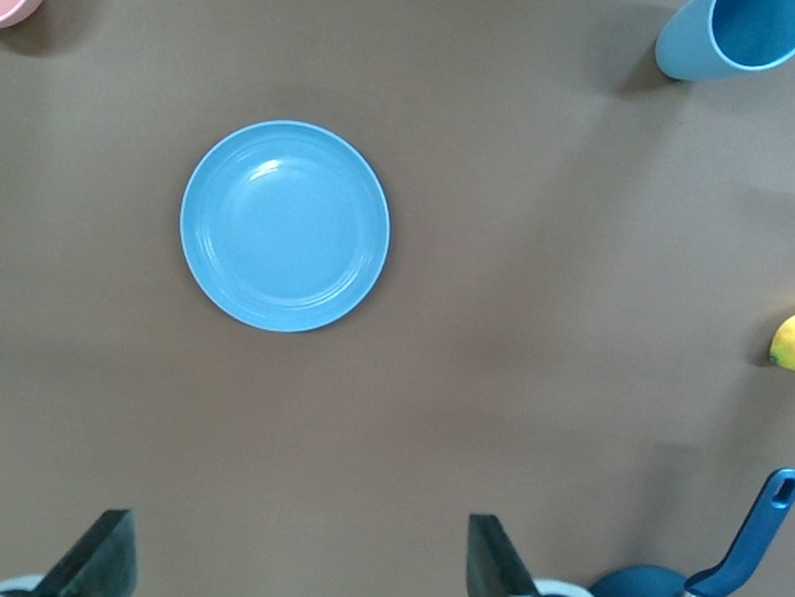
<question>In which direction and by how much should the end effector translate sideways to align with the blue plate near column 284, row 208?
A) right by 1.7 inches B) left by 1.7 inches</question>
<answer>B)</answer>
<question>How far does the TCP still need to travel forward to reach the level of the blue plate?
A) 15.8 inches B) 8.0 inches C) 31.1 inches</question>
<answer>A)</answer>
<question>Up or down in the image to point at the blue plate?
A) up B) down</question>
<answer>A)</answer>
